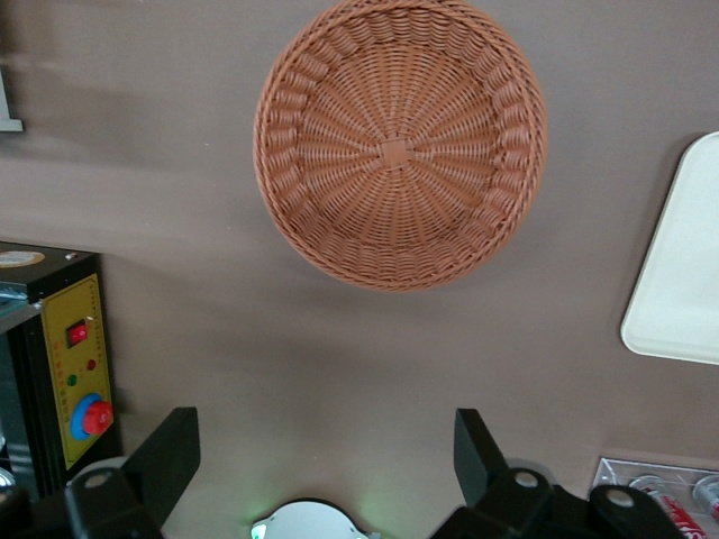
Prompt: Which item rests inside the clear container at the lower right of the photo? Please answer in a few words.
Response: Red and silver cans.

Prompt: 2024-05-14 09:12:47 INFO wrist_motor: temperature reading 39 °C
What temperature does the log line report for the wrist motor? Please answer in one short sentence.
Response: The log line reports a wrist motor temperature of 39 °C.

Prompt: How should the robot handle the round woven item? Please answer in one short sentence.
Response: It should grip the rim gently so that the woven strands are not crushed or bent.

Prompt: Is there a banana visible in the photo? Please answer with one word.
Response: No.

Prompt: Kindly provide the distance between the control box located at (x=76, y=365) and the spot at pixel (x=378, y=389).
Response: roughly 380mm

Prompt: Tell me the distance between the camera and the control box located at (x=76, y=365).
Response: roughly 531mm

